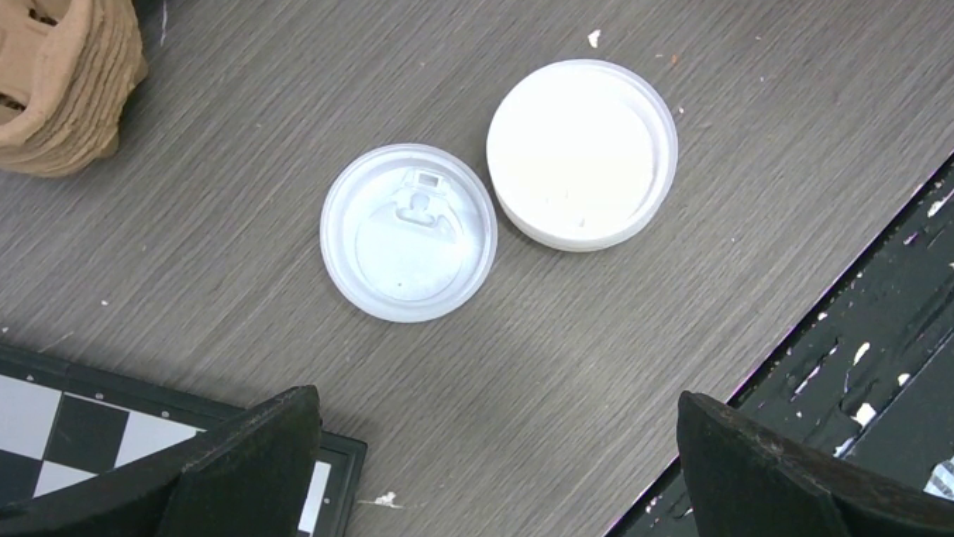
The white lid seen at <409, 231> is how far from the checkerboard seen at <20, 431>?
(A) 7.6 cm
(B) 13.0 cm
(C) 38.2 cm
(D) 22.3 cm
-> D
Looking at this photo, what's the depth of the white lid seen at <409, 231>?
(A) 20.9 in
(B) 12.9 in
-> B
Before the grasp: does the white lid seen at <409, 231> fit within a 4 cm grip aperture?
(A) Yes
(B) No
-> B
